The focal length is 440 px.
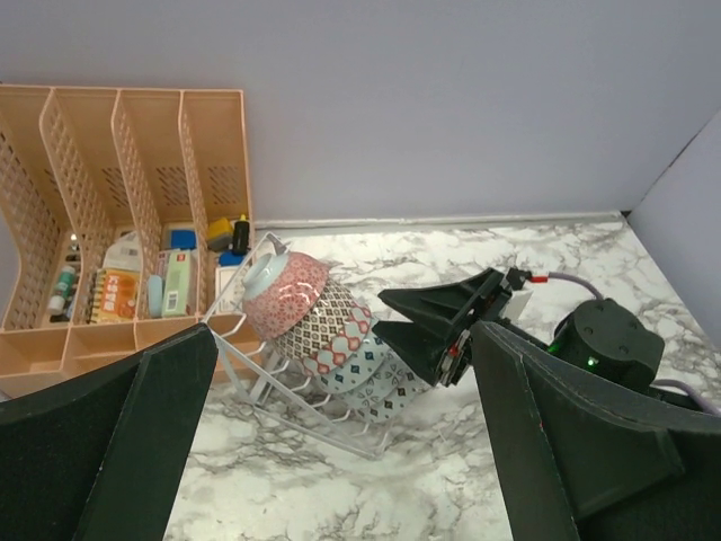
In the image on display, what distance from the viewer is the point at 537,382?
0.091 m

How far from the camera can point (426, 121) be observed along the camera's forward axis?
733mm

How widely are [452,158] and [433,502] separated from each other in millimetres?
566

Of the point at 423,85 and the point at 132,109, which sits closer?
the point at 132,109

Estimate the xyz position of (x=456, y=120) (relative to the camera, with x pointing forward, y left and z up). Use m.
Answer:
(0.741, -0.155, 0.263)

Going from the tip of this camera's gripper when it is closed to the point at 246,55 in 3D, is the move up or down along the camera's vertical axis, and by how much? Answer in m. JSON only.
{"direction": "up", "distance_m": 0.321}

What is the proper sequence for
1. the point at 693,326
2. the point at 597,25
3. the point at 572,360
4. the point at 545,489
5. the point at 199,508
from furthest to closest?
the point at 693,326 > the point at 597,25 > the point at 199,508 > the point at 572,360 > the point at 545,489

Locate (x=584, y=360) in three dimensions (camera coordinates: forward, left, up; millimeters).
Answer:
(330, -165, -63)

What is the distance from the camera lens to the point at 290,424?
61.2cm

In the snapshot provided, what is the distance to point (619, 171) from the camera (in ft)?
3.002

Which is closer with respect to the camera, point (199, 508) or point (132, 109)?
point (199, 508)

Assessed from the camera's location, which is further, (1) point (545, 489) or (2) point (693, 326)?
(2) point (693, 326)

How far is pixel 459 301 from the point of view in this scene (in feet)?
1.404

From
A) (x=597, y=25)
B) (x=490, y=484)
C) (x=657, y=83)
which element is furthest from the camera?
(x=657, y=83)

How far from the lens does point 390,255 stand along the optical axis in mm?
840

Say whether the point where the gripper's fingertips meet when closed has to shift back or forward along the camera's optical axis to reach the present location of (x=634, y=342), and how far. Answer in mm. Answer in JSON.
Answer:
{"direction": "forward", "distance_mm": 182}

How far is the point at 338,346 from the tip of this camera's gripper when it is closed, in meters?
0.353

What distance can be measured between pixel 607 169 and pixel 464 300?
2.204 feet

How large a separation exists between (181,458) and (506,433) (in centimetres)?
9.0

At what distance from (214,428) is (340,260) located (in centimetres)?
35.6

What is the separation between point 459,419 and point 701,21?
0.717m

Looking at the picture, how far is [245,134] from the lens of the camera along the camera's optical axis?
60.4 centimetres

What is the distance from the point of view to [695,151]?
875 millimetres

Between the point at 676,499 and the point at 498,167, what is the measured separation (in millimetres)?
850

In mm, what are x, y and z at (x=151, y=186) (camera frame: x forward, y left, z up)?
(726, 353, 149)

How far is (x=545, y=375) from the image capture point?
0.304ft

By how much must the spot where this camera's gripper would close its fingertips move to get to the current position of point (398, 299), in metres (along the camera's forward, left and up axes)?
(0.273, -0.039, -0.003)
